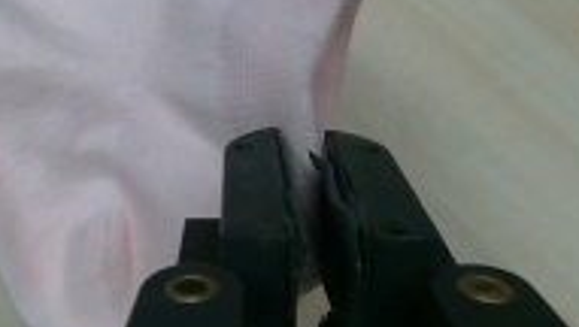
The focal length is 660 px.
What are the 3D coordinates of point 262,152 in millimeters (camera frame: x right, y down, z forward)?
(-4, -2, 93)

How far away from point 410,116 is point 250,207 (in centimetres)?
12.8

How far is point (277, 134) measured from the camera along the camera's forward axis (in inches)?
3.89

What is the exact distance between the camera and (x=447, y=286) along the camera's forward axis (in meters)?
0.072

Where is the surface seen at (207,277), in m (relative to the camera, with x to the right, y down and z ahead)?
(-0.009, 0.012, 0.072)

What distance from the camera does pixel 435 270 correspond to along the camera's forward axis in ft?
0.245

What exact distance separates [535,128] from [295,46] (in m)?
0.123

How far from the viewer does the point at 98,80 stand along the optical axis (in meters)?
0.117

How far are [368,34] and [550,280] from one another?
8.8cm

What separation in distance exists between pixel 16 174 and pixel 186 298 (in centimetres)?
6.4

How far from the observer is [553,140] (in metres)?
0.198

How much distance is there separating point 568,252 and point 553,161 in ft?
0.086

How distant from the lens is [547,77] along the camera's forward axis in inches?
8.01

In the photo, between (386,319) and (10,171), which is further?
(10,171)

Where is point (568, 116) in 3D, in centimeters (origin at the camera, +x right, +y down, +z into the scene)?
(8.2, -1.4, 20.0)

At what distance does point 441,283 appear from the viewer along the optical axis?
2.83 inches

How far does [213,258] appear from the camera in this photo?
0.082 metres

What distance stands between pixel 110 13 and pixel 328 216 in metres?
0.058

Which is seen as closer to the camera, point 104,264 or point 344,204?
point 344,204

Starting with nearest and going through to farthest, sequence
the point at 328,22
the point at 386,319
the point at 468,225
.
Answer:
the point at 386,319
the point at 328,22
the point at 468,225

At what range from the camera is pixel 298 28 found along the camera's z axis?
0.325 feet

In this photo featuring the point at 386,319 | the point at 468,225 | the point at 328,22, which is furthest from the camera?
the point at 468,225

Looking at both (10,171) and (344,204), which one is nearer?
(344,204)
